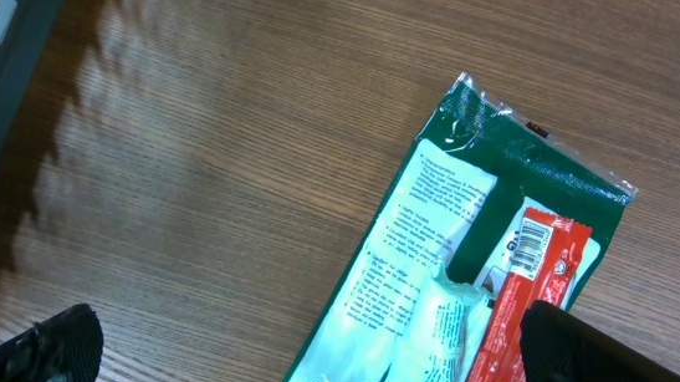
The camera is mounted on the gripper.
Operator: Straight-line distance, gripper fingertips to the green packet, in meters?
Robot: about 0.190 m
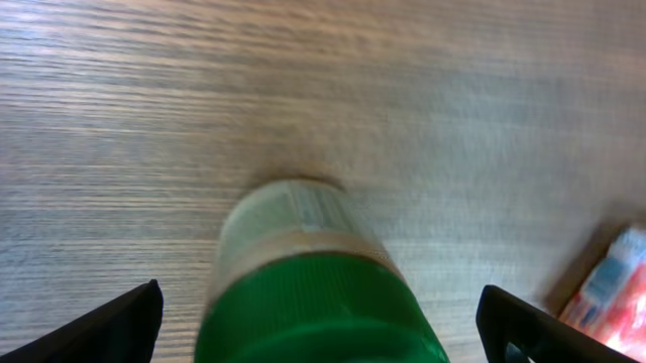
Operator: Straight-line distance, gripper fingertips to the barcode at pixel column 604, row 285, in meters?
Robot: about 0.185 m
